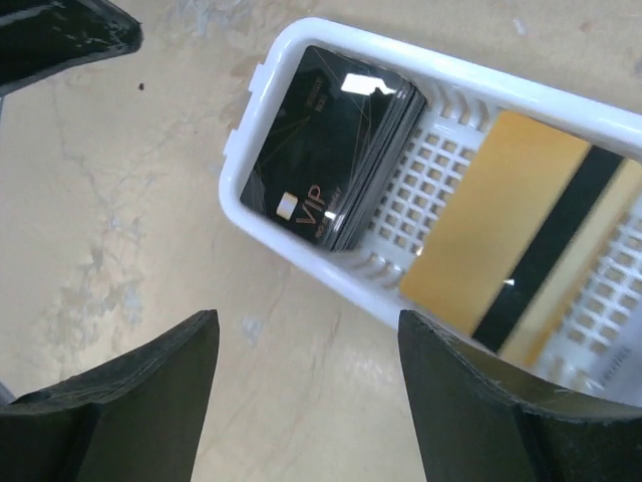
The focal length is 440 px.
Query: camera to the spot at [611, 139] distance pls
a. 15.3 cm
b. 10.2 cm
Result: a. 15.3 cm
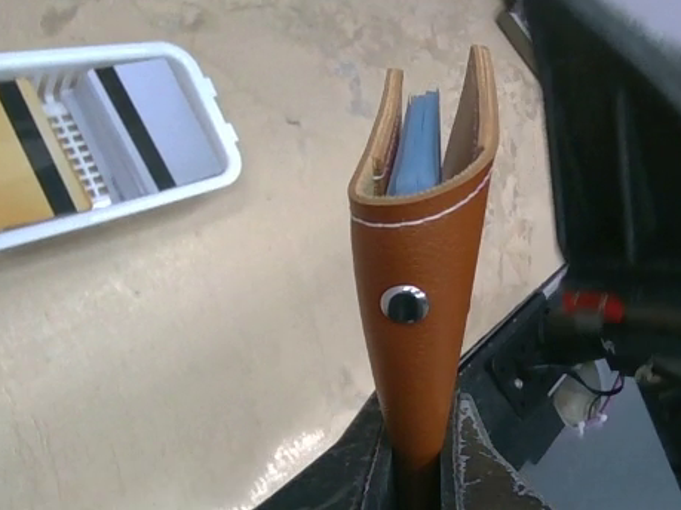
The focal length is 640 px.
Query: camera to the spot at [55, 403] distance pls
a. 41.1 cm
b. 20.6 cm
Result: a. 41.1 cm
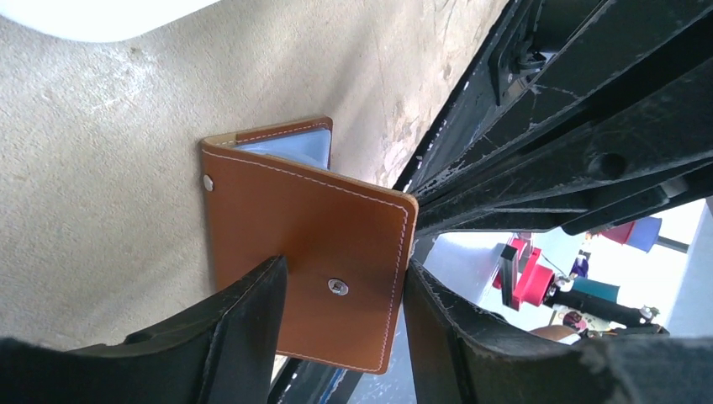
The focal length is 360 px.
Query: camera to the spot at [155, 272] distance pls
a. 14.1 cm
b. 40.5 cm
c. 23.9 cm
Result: a. 14.1 cm
